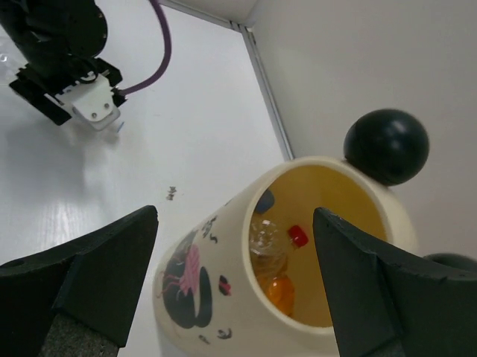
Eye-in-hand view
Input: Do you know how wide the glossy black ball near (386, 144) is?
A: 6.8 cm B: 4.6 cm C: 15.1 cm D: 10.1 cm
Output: A
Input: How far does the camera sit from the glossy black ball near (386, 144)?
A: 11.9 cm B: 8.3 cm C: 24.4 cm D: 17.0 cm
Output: C
